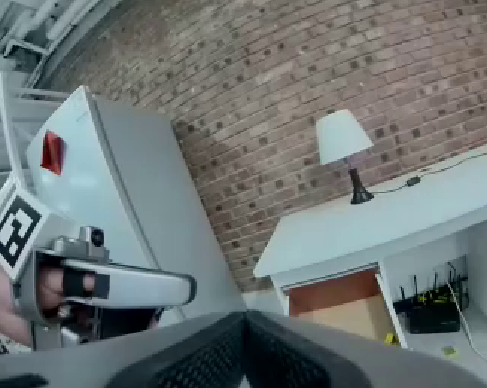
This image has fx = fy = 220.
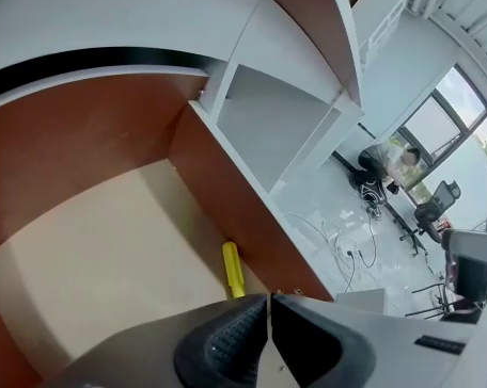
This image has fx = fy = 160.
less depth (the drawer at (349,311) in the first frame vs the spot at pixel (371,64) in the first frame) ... The drawer at (349,311) in the first frame
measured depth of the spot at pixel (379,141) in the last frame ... 183.9 centimeters
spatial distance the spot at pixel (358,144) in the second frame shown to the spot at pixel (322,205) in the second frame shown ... 162.6 centimeters
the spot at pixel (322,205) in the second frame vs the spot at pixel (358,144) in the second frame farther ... The spot at pixel (358,144) in the second frame
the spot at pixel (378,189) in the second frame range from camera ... 179.6 centimeters
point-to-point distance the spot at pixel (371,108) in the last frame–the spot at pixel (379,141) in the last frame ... 48.5 centimeters
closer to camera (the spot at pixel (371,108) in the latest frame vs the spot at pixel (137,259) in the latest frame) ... The spot at pixel (137,259) in the latest frame
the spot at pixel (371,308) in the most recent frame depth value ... 10.2 centimeters
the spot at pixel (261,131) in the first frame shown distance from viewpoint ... 114.3 centimeters
